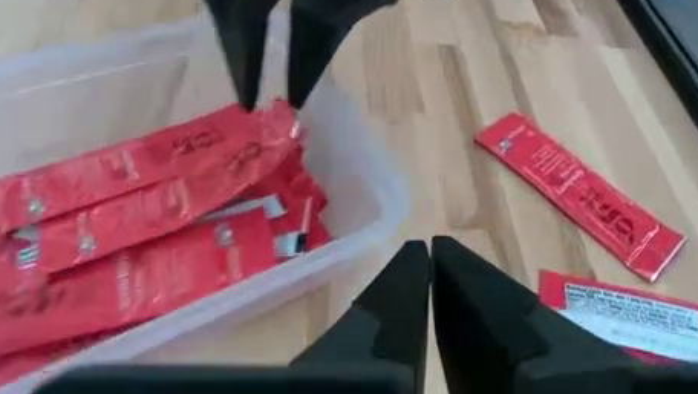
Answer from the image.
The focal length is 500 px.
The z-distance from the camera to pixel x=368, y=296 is 76 mm.
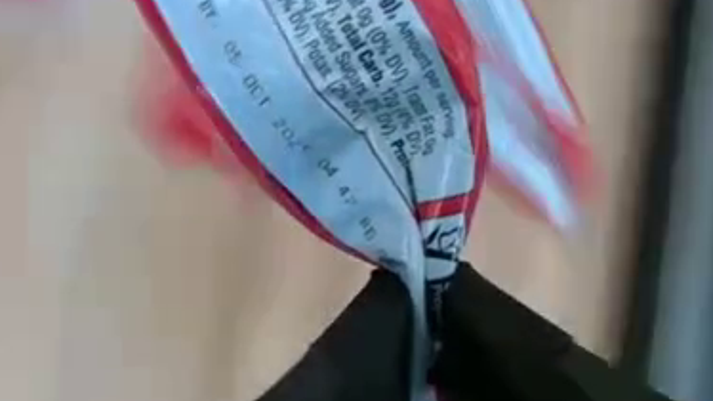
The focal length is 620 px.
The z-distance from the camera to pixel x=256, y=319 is 258 mm.
